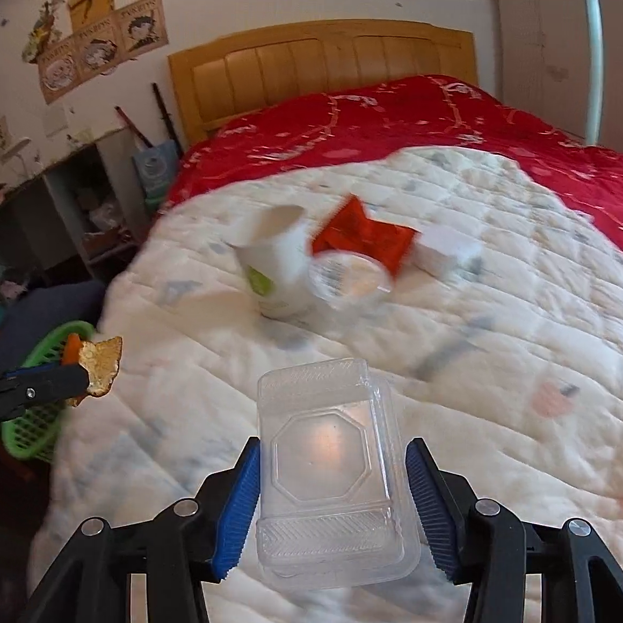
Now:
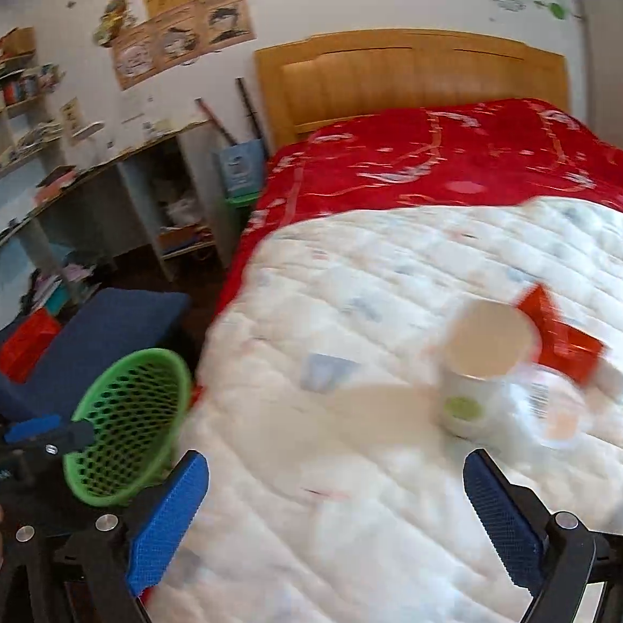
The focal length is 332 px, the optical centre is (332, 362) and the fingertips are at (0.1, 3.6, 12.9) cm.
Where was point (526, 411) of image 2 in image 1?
[319, 283]
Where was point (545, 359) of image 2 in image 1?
[349, 246]
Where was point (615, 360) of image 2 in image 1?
[431, 242]
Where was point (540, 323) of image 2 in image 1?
[348, 224]
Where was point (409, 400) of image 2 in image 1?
[235, 299]
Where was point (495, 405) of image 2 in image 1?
[285, 280]
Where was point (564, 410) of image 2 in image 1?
[363, 281]
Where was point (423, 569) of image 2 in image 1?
[222, 409]
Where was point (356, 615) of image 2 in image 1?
[167, 450]
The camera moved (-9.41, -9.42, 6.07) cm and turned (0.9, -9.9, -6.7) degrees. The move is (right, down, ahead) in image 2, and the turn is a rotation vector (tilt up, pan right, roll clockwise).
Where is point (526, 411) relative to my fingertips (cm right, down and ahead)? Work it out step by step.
Match in image 1: (319, 283)
Lens distortion: too large to triangulate
Depth by eye ≈ 20.2 cm
Right of the camera ≈ 13.6 cm
Down from the camera ≈ 3.4 cm
Offset = (right, down, depth) − fingertips = (13.6, 3.4, 20.2) − (0.1, 3.6, 12.9) = (13.5, -0.2, 7.3) cm
Is that point where the fingertips would close? no
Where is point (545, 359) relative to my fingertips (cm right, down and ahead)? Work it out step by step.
Match in image 1: (349, 246)
Lens distortion: too large to triangulate
Depth by eye ≈ 23.2 cm
Right of the camera ≈ 17.5 cm
Down from the camera ≈ -0.3 cm
Offset = (right, down, depth) − fingertips = (17.5, -0.3, 23.2) − (0.1, 3.6, 12.9) = (17.4, -3.9, 10.3) cm
Is that point where the fingertips would close? no
